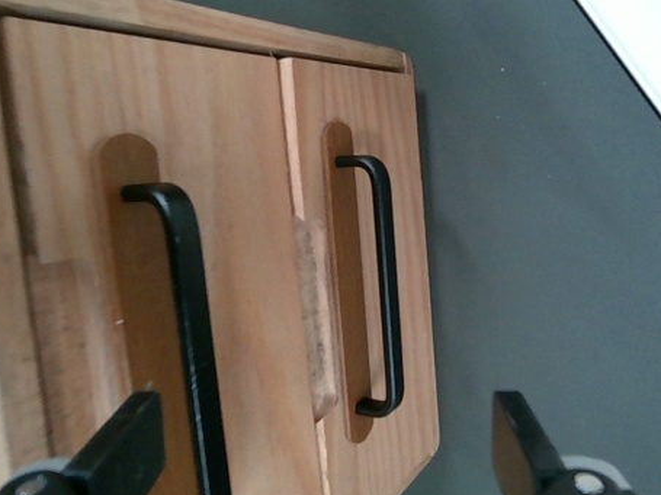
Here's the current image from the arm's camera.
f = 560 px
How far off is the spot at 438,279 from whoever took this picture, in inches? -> roughly 18.7 inches
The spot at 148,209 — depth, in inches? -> roughly 9.7 inches
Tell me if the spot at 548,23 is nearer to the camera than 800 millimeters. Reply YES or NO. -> YES
